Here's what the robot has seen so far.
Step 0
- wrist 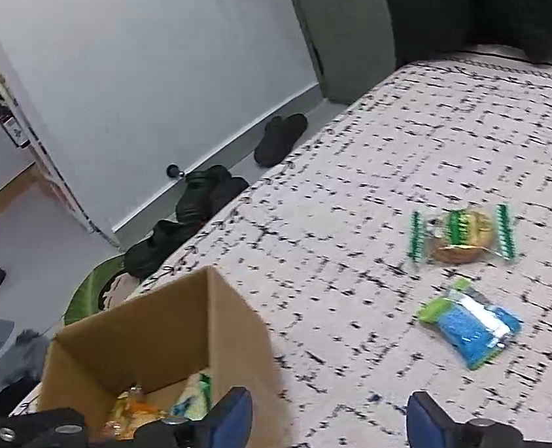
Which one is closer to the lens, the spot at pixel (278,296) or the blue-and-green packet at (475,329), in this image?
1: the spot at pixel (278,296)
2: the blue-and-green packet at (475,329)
2
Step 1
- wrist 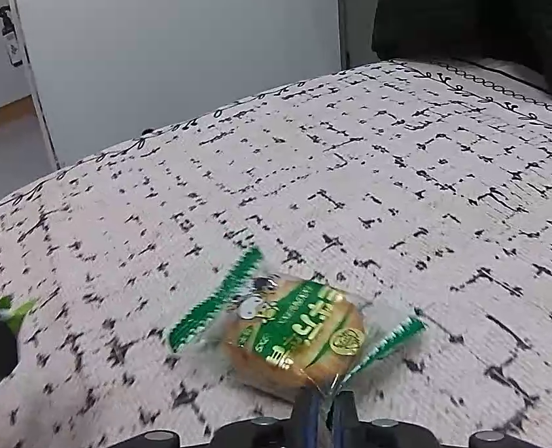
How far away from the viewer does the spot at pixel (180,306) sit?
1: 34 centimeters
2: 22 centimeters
2
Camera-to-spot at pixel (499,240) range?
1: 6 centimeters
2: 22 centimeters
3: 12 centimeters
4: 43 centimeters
2
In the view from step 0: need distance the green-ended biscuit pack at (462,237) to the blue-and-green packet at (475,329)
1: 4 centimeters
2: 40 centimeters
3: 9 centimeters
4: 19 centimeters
3
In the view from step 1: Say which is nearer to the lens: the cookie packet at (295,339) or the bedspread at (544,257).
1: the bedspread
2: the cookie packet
2
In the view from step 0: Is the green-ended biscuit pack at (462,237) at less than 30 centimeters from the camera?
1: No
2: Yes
1
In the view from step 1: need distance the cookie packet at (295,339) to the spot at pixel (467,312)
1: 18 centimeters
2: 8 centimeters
2
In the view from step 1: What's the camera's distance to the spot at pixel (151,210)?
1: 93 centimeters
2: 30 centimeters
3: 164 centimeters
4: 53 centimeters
2
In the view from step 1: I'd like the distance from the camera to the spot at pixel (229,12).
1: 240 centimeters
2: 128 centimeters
2
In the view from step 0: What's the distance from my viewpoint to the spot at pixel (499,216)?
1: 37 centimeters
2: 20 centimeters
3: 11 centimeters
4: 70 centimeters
1
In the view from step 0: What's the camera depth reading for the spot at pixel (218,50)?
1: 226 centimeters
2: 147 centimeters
2
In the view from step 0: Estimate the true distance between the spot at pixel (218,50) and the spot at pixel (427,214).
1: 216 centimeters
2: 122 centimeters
2
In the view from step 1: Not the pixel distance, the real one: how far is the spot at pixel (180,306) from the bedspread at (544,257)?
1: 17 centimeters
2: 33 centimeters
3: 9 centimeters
1
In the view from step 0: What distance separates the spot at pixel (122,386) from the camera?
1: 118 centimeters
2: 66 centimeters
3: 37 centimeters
3
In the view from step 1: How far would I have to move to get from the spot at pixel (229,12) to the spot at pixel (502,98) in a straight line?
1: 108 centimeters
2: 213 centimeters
1
